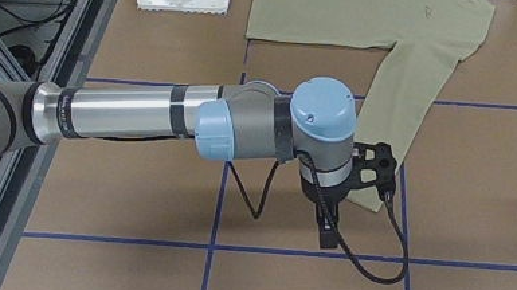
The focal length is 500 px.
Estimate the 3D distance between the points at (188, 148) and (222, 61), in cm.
27.5
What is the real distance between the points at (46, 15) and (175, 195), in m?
1.78
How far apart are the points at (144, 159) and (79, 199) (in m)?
0.16
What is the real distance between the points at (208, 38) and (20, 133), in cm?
70.0
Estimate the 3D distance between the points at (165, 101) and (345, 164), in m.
0.28
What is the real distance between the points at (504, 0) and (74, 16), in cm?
198.3
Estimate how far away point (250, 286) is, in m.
0.98
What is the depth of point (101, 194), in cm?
108.8
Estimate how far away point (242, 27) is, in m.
1.38
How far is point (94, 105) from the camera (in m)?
0.72
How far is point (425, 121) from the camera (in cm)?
120.4
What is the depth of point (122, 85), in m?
1.26
